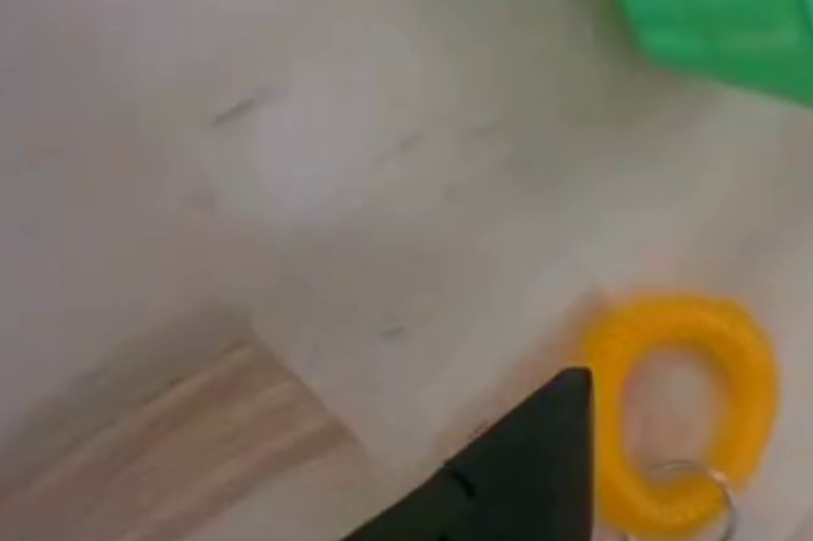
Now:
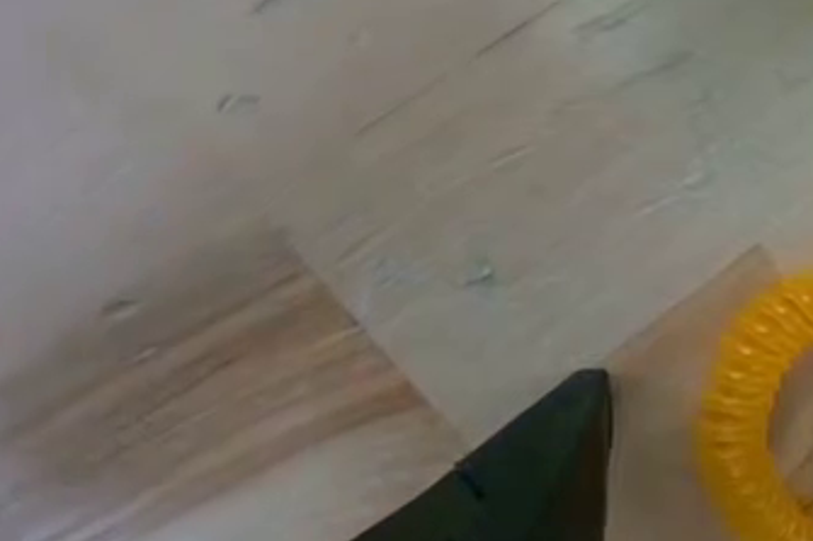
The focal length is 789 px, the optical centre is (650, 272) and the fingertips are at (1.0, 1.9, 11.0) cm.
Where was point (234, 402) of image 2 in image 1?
[201, 447]
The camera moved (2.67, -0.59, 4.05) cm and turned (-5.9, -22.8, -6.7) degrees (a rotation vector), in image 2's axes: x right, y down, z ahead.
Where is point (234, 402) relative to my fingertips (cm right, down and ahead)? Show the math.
Match in image 1: (201, 447)
Lens distortion: small
With the camera's turn undone = (201, 447) rotated by (5.9, 22.8, 6.7) degrees = (548, 317)
Parallax in x = 548 - 234 = 314 px
Pixels from centre = 548 - 650 = -102 px
Depth = (focal length × move right - pixels from centre × move ahead) / parallax = (789 × 2.67 - (-102) × 4.05) / 314 = (2106.63 - (-413.1)) / 314 = 2519.73 / 314 = 8.0 cm
Right of the camera = (x - centre x) × depth / focal length = (234 - 650) × 8.0 / 789 = -4.2 cm
Down from the camera = (y - centre y) × depth / focal length = (402 - 272) × 8.0 / 789 = 1.3 cm
From the fingertips = (right, down, depth) - fingertips = (-4.2, 1.3, 8.0) - (1.0, 1.9, 11.0) = (-5.2, -0.6, -3.0) cm
Would closing now pinch that exact spot? no
